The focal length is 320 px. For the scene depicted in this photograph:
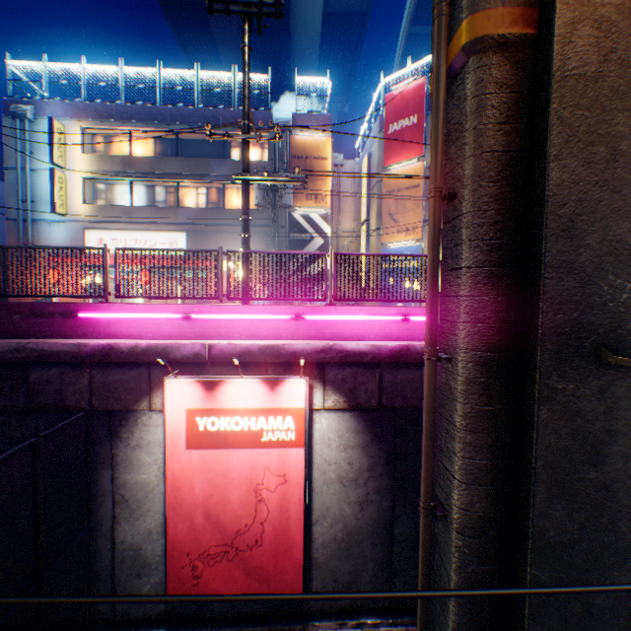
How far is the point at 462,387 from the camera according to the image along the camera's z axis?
184 inches

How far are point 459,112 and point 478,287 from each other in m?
2.68

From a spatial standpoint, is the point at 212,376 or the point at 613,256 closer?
the point at 613,256

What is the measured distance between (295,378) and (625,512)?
5.21m

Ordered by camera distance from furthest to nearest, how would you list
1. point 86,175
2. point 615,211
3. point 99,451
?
point 86,175 > point 99,451 > point 615,211

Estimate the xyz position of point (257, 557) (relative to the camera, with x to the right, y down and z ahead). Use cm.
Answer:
(-113, 475, 620)

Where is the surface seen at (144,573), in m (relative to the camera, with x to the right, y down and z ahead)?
(-3.66, 5.52, 6.76)

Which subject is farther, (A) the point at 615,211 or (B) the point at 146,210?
(B) the point at 146,210

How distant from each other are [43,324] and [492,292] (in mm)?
8597

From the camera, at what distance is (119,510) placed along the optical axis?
6.68 metres

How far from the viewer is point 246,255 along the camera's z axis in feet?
24.3

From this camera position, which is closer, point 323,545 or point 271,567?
point 271,567

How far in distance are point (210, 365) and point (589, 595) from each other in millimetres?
7000

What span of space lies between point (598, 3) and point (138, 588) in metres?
12.6

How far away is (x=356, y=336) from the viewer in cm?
711

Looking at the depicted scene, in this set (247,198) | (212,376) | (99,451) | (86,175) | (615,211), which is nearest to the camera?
(615,211)

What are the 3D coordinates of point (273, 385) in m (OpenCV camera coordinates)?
(-0.80, 1.35, 6.05)

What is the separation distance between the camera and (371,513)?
700 cm

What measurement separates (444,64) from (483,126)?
129 cm

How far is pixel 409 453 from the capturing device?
6973 millimetres

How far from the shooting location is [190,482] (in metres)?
6.05

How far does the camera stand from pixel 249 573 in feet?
20.3

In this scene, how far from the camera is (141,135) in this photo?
19891 mm
